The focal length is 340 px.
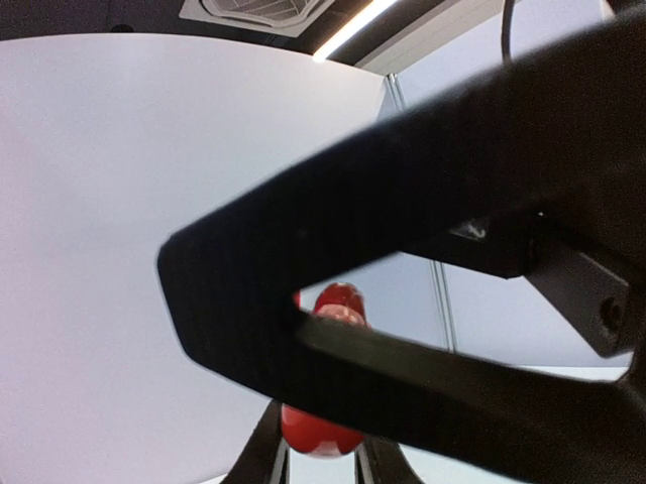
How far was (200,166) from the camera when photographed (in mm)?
646

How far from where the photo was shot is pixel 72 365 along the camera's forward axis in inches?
17.79

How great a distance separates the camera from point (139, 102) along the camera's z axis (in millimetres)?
583

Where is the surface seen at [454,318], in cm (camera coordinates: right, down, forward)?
(42.5, 25.8, 100.9)

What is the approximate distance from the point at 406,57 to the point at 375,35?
330mm

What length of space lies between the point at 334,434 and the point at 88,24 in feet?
8.592

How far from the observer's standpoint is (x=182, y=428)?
0.536m

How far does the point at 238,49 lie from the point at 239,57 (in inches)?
1.00

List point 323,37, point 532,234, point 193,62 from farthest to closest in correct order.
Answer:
point 323,37 → point 193,62 → point 532,234

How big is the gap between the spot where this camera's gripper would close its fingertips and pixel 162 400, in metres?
0.576

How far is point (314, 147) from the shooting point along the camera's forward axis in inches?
32.06

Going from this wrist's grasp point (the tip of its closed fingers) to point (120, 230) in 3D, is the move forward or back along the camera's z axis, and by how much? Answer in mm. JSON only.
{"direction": "forward", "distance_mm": 448}

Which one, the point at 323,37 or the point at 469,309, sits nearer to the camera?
the point at 469,309

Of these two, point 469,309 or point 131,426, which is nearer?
point 131,426

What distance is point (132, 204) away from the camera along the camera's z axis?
55.9 centimetres

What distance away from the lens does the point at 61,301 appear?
1.514 ft

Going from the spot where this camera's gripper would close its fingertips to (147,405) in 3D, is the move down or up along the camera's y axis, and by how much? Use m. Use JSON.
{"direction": "down", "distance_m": 0.251}

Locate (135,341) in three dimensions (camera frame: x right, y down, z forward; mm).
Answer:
(-324, 184, 524)

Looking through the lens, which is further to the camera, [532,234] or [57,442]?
[57,442]

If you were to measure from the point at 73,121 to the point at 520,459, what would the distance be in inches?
28.44

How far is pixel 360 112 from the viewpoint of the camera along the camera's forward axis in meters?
0.934

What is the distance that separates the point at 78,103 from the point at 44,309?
1.261 ft

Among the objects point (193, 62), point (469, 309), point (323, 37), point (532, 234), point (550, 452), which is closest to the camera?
point (550, 452)

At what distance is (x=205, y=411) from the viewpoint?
0.566 m

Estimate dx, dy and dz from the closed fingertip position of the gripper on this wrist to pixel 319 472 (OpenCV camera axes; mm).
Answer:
(-2, 377, 432)

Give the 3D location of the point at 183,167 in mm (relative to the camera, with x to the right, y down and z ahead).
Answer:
(-268, -134, 624)

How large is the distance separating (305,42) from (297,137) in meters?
2.210
